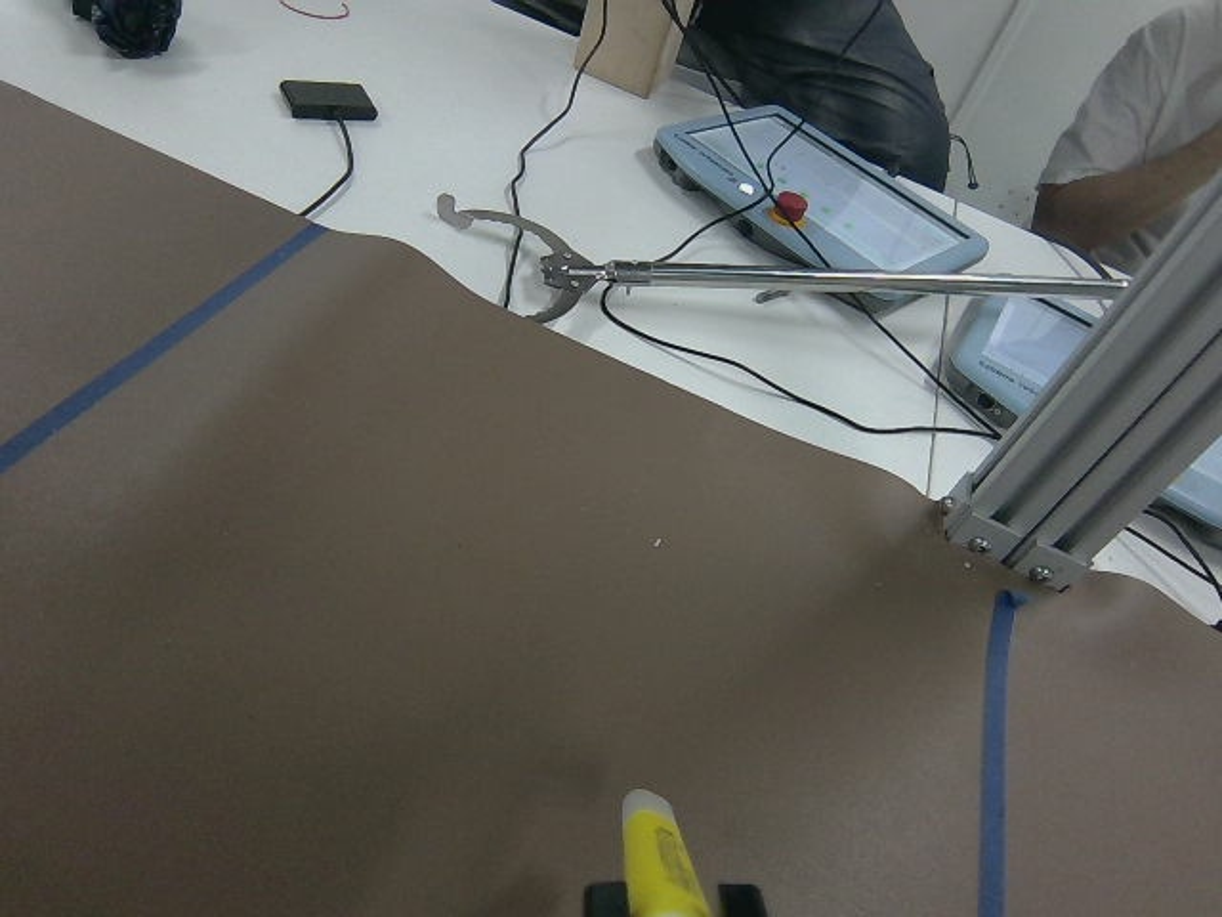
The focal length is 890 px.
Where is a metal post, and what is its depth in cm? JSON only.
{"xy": [1089, 430], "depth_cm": 38.3}
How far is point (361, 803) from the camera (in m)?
0.28
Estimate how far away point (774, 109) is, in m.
0.99
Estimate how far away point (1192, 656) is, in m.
0.44
